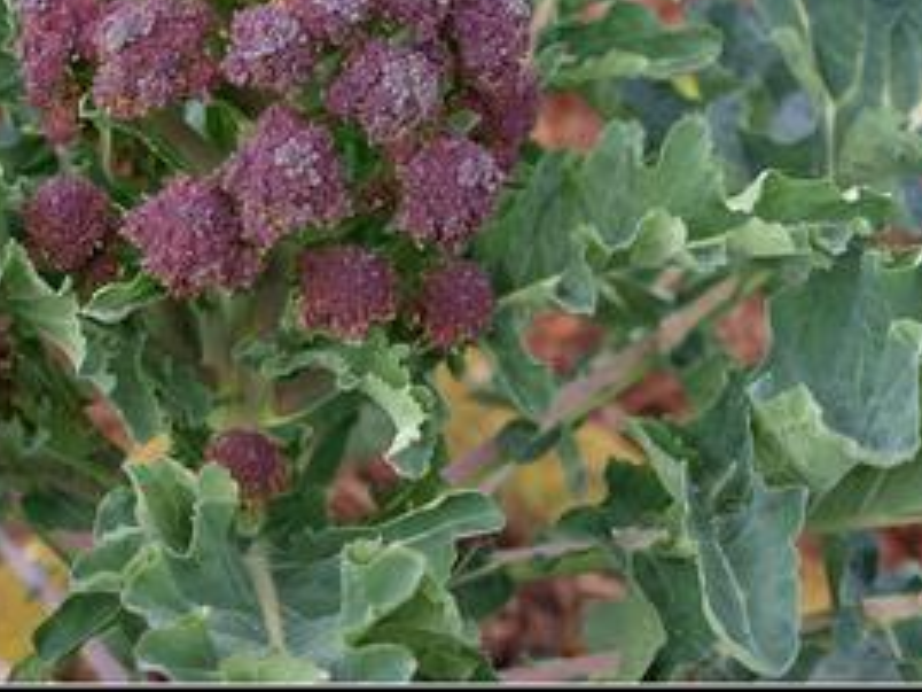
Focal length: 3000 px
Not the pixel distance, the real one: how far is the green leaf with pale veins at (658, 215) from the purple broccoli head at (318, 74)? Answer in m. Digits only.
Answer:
0.084
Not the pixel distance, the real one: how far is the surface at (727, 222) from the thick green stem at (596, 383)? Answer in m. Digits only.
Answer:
0.141
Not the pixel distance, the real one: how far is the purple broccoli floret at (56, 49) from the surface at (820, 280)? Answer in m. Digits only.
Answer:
0.186
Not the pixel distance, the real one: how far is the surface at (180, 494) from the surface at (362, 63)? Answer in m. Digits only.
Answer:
0.106
